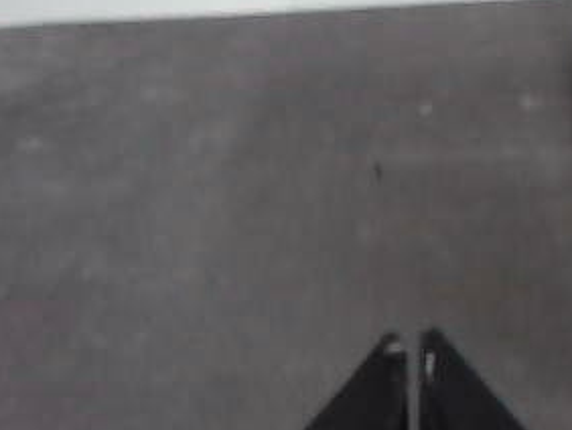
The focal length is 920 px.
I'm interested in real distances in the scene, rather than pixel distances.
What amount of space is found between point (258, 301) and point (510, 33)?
1.103 ft

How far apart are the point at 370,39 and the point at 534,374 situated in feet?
1.233

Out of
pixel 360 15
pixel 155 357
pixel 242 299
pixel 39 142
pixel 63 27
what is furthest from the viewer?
pixel 63 27

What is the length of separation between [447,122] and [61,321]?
24.5 cm

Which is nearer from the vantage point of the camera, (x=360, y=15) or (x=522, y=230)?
(x=522, y=230)

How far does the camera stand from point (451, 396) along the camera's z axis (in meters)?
0.098

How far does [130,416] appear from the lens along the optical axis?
36.2 cm

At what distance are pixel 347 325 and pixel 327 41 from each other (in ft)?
1.101

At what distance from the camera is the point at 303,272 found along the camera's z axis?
0.427 metres

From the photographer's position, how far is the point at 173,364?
384 mm

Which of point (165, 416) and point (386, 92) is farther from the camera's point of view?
point (386, 92)

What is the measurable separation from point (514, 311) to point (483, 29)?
336mm

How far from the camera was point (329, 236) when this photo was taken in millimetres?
450

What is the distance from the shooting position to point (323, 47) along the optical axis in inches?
26.13

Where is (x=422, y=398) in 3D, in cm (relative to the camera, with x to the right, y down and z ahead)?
(1.5, 2.1, 10.4)

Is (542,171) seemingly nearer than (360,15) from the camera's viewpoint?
Yes

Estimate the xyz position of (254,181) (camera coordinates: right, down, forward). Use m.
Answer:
(-0.017, -0.018, 0.507)

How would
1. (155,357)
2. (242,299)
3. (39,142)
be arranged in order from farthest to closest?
(39,142)
(242,299)
(155,357)

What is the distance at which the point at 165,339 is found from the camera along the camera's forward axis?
0.399m

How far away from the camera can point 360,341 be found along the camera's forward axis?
0.380 m

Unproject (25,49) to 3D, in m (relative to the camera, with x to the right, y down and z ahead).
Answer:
(-0.195, -0.126, 0.727)

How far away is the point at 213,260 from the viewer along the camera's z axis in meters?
0.445

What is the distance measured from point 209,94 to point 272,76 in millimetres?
45
